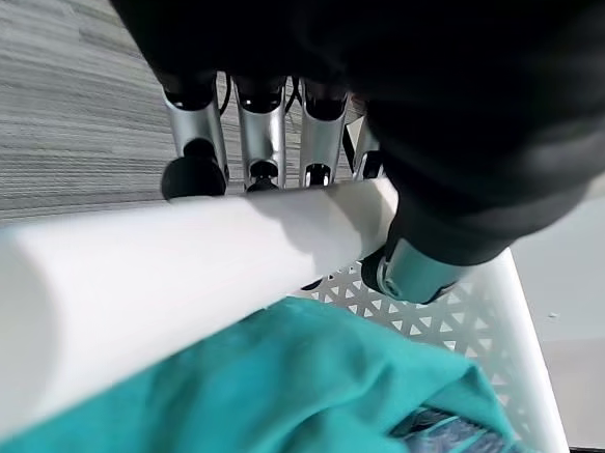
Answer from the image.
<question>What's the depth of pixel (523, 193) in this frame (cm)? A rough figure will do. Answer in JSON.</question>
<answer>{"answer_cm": 6}</answer>
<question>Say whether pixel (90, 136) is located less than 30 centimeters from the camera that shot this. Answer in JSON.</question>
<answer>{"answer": false}</answer>
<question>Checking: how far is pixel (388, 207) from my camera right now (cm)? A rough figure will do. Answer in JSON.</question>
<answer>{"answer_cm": 12}</answer>
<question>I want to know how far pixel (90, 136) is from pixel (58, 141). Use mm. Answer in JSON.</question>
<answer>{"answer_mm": 50}</answer>
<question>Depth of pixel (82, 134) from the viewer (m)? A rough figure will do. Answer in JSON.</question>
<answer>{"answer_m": 0.59}</answer>
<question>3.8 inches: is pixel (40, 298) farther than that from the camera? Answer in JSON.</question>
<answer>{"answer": false}</answer>
